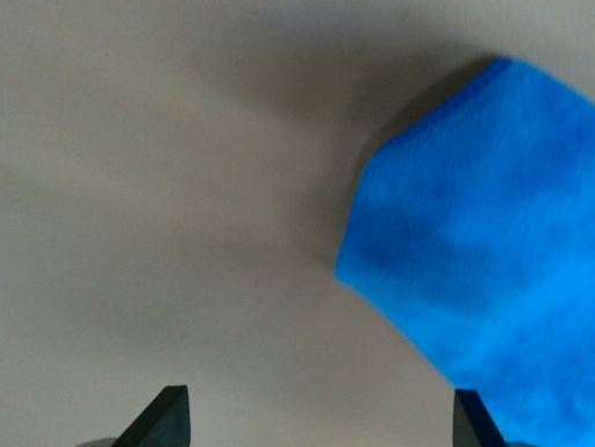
How far must the jaws travel forward to reach the level of the blue towel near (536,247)?
1. 4.3 cm
2. 2.4 cm

1

In the wrist camera image, what side-to-side and up-down translation aligns the tool tip with the blue towel?
1. right by 9.3 cm and up by 4.9 cm
2. left by 9.3 cm and down by 4.9 cm
3. left by 9.3 cm and up by 4.9 cm
4. right by 9.3 cm and down by 4.9 cm

1

